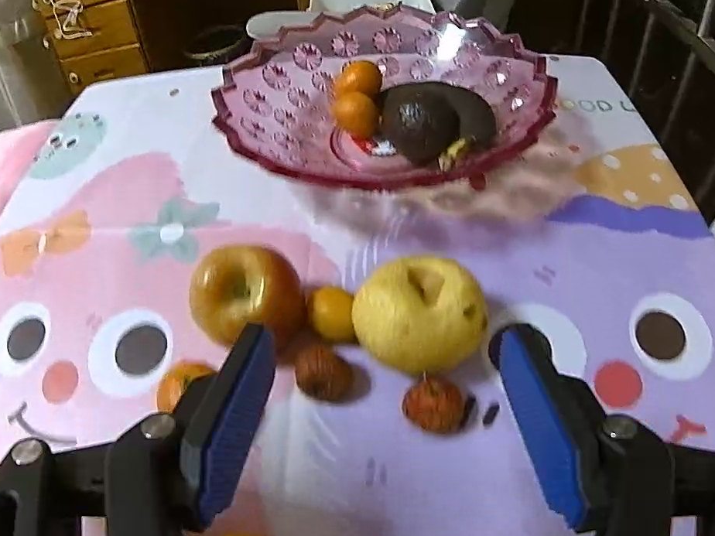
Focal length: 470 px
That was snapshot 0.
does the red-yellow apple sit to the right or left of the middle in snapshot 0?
left
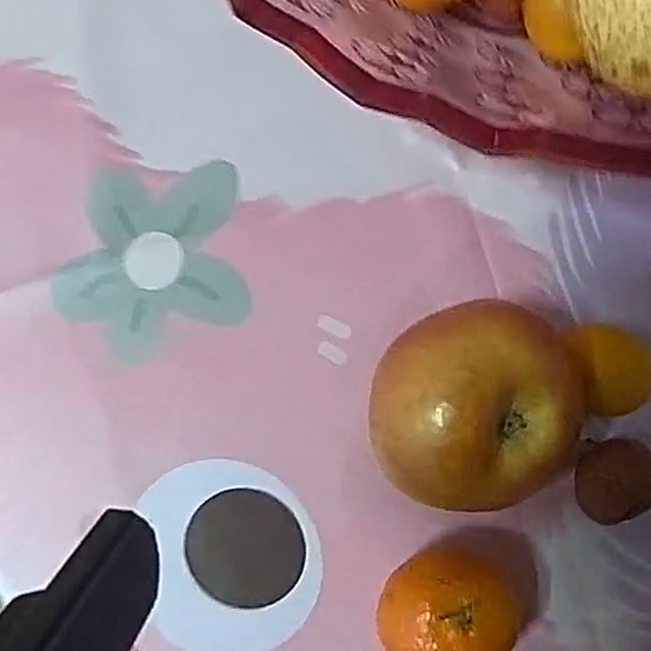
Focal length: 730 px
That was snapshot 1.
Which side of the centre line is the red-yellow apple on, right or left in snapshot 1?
right
